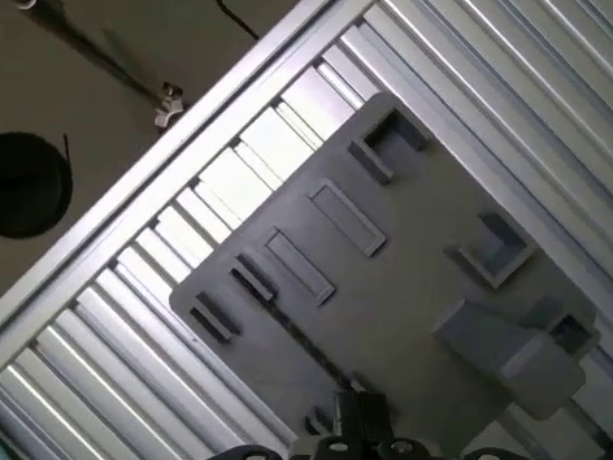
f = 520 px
In camera coordinates, the grey holder plate near (420, 263) has a depth of 344 mm.
The actual distance between pixel (191, 374) and the grey holder plate near (420, 263) is close to 175 mm.
The estimated depth of the memory stick near (296, 333) from the camera is 344 mm.
The picture puts pixel (350, 380) at a depth of 338 mm.
The camera sees pixel (391, 11) at a depth of 356 mm.
The estimated depth of pixel (191, 374) from the camera is 353 mm.
The estimated depth of pixel (235, 256) from the camera is 343 mm.
